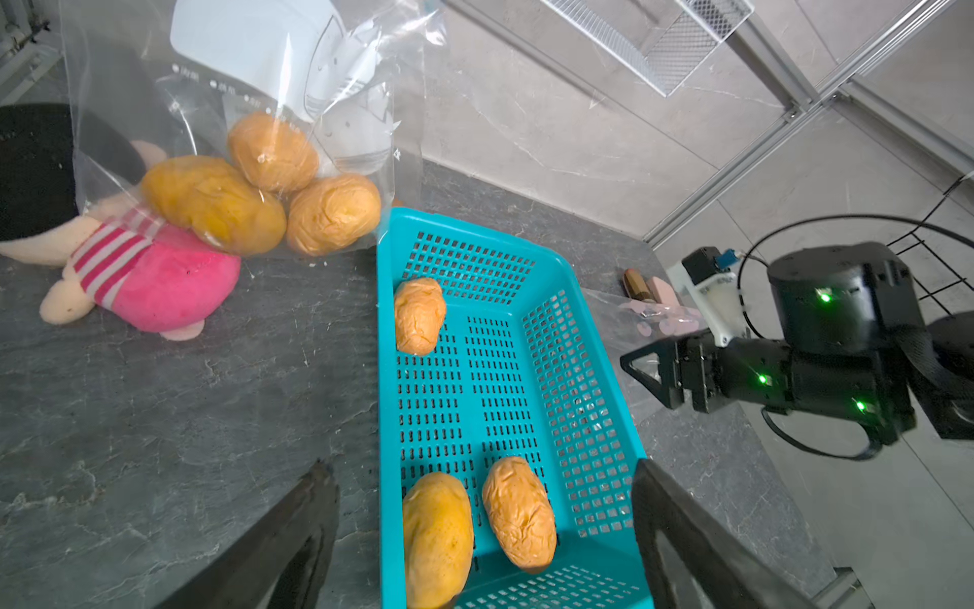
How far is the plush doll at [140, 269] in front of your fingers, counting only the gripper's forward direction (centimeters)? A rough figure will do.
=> About 16 centimeters.
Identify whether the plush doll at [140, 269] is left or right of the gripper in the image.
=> Left.
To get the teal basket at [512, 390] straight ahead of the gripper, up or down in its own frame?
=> Down.
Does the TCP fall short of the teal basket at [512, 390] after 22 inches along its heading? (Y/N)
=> N.
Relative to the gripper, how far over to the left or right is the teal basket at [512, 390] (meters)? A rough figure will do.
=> Right: 0.03 meters.
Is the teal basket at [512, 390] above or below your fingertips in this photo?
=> Above.
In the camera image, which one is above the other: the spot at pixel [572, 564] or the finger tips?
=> The finger tips.
